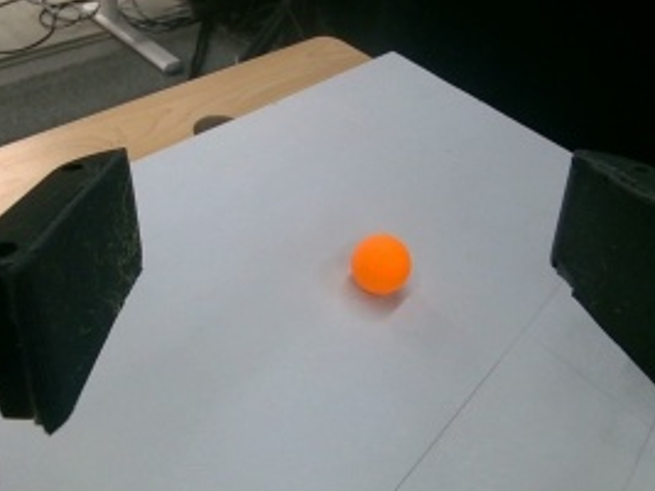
- Report the depth value at the ball near <381, 263>.
- about 0.345m
- Measure how far the ball near <381, 263> and pixel <621, 244> are from each other.
- about 0.258m
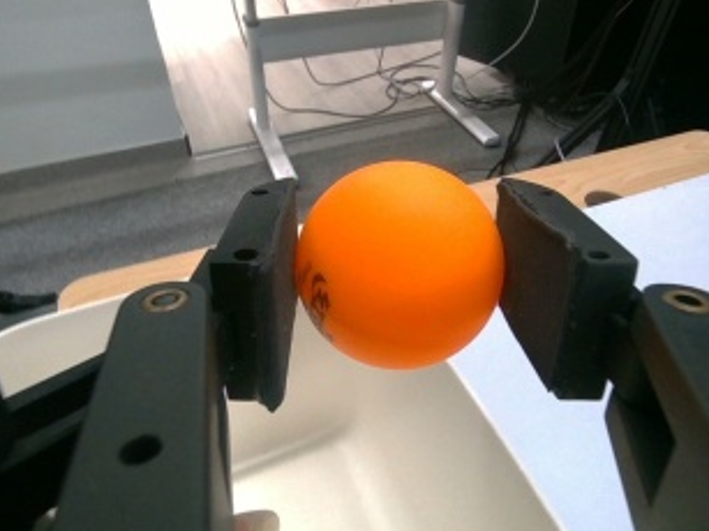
- Report the depth value at pixel <5, 8>.
- about 1.363m
- Measure how far the orange ball near <400, 264> and pixel <5, 8> are from each other.
- about 1.732m
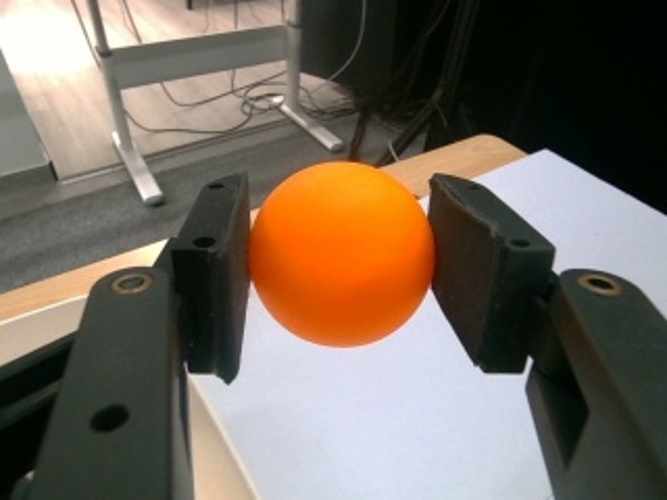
- Report the depth value at the orange ball near <340, 253>.
- about 0.099m
- Measure how far pixel <261, 123> and the orange ball near <340, 253> are from each other.
- about 2.118m
